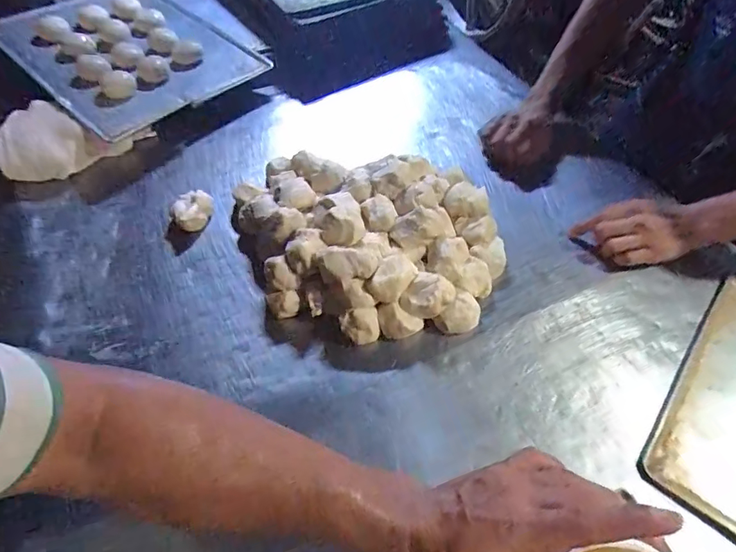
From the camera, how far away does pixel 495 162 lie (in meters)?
0.73

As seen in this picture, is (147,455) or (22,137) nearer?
(147,455)

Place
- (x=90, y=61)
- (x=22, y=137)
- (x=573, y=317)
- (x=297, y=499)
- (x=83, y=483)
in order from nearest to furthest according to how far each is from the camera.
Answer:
(x=83, y=483) < (x=297, y=499) < (x=573, y=317) < (x=22, y=137) < (x=90, y=61)

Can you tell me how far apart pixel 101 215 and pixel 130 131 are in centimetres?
15.4

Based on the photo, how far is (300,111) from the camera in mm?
824

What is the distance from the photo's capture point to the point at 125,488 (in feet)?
0.97

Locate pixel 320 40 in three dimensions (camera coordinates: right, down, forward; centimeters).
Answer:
(-9.2, -45.9, 90.2)

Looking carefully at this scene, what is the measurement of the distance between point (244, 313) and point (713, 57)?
76.2 cm

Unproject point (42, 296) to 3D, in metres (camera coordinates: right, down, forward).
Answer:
(-0.420, 0.026, 0.599)

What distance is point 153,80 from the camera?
79.2 cm

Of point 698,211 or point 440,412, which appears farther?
point 698,211

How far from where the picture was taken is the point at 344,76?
1036mm

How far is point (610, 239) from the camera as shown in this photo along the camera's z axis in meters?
0.59

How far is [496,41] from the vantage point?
112.1 cm

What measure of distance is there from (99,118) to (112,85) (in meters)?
0.06

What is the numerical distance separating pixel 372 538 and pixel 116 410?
0.19 metres

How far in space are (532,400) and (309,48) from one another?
0.78m

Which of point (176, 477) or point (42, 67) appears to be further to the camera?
point (42, 67)

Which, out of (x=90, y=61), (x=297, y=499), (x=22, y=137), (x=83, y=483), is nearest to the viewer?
(x=83, y=483)

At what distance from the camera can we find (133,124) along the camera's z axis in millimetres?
743

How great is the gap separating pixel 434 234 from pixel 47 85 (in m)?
0.68

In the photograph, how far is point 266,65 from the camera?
81.2cm

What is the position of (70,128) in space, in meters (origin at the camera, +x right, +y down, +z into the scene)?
(-0.447, -0.221, 0.697)
